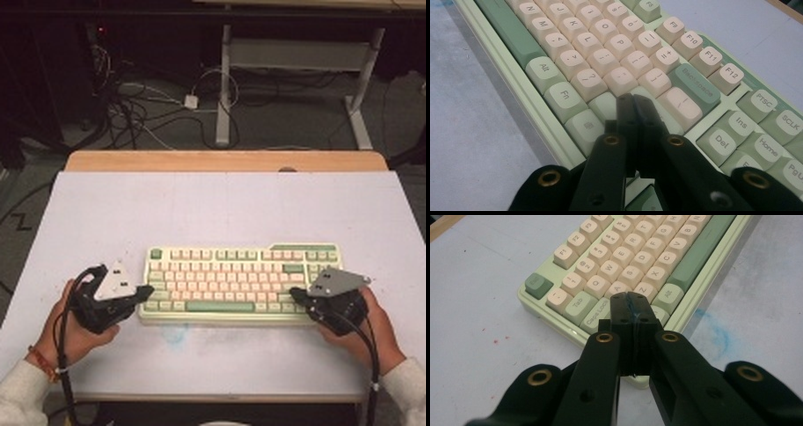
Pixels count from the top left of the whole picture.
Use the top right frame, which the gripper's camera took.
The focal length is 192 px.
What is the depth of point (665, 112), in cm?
11.5
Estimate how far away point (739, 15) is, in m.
0.258
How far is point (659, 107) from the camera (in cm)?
11.7
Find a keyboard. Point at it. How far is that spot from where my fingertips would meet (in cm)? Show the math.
Where the fingertips would meet: at (631, 116), depth ≈ 11.2 cm
Keyboard: at (606, 53), depth ≈ 13.1 cm
Ahead = object depth - fingertip depth = 13.1 - 11.2 = 1.9 cm
Right of the fingertips ≈ -1.5 cm
Down from the fingertips ≈ -4.2 cm
Straight-line distance = √(ahead² + right² + down²) = √(1.9² + (-1.5)² + (-4.2)²) = 4.8 cm
